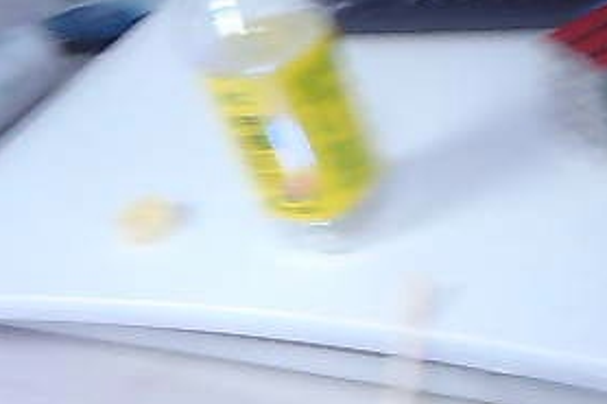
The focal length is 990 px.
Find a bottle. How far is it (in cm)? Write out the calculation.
Pixel: (263, 44)
Edges: (212, 97), (335, 45)
Span in pixels = √((335 − 212)² + (97 − 45)²) = 134 px
Actual span ≈ 6.1 cm
Depth = focal length × actual span ÷ span in pixels = 990 × 6.1 ÷ 134 = 45.1 cm
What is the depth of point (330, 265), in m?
0.486
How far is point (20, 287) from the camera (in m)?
0.571
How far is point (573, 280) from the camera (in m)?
0.418
